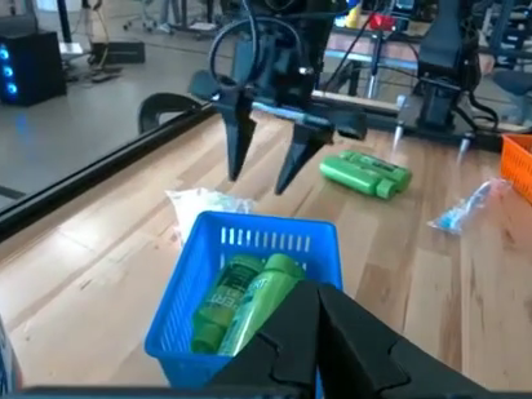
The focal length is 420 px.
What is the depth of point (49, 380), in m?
0.268
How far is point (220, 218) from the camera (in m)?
0.344
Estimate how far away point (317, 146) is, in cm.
41.8
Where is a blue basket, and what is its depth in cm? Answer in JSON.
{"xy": [229, 234], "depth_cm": 34.9}
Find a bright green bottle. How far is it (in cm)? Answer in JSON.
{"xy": [341, 169], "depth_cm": 52.9}
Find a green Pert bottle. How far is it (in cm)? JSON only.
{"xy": [271, 284], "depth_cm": 28.5}
